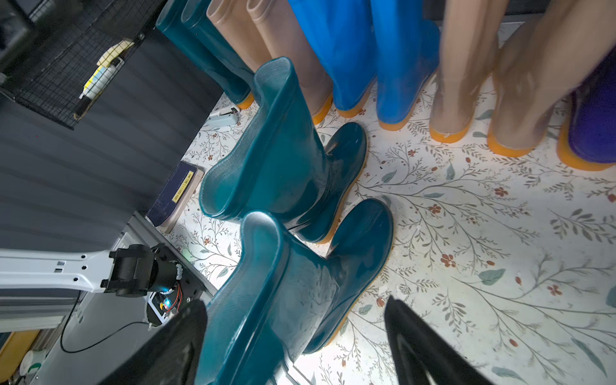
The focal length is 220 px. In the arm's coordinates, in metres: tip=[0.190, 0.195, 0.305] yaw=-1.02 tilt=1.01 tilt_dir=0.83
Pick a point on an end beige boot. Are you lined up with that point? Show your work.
End beige boot: at (542, 43)
Going straight down, the gripper lands at: (375, 312)
Gap right in the image ≈ 0.213 m
Gap up in the image ≈ 0.223 m
Image right, in the arm's axes = (cos(yaw), sin(yaw)) = (cos(-1.02), sin(-1.02)) = (0.523, -0.852)
Image up, in the arm's axes = (-sin(yaw), cos(yaw)) = (0.852, 0.523)
Move = gap right × image right + gap up × image up = 0.213 × (0.523, -0.852) + 0.223 × (0.852, 0.523) = (0.301, -0.065) m
Target = tip + move = (0.190, 0.195) + (0.301, -0.065) = (0.491, 0.130) m
Length of the move = √(0.301² + (-0.065)²) = 0.308 m
Lined up (within 0.02 m)? 0.308 ≥ 0.02, so no
